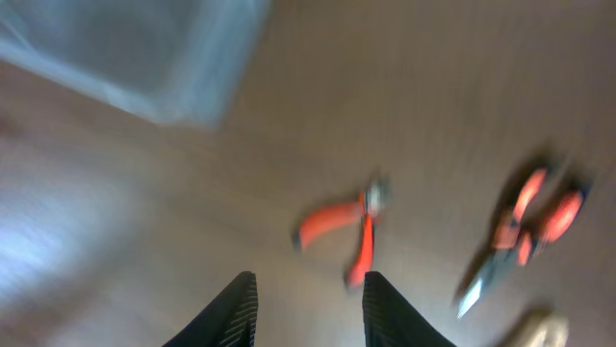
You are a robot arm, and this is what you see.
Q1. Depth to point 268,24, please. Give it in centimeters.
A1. Approximately 34.1 cm.

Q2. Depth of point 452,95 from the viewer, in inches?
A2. 12.4 in from the camera.

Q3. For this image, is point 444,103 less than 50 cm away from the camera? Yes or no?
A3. Yes

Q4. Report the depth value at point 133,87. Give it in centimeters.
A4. 35.3 cm.

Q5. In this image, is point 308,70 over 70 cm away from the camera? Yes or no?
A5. No

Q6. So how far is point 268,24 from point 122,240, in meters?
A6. Around 0.287 m, point to point.

